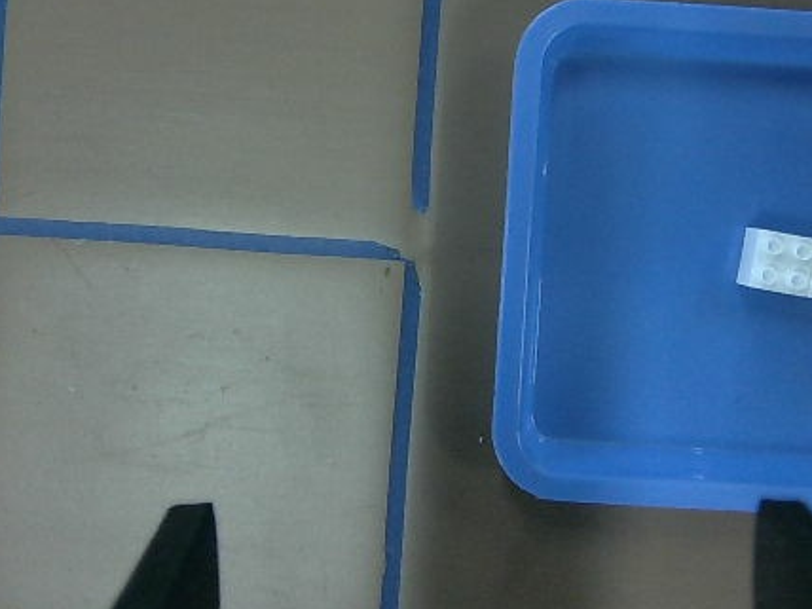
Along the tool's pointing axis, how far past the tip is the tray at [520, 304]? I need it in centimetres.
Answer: 30.3 centimetres
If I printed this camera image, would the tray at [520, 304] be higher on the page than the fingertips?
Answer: Yes
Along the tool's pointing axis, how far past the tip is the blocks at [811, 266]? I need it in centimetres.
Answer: 31.8 centimetres
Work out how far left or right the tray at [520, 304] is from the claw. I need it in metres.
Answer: Right by 0.037 metres
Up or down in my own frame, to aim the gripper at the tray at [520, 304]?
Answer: Down
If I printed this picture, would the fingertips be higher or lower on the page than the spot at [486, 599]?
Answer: Higher
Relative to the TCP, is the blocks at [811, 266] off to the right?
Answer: Yes
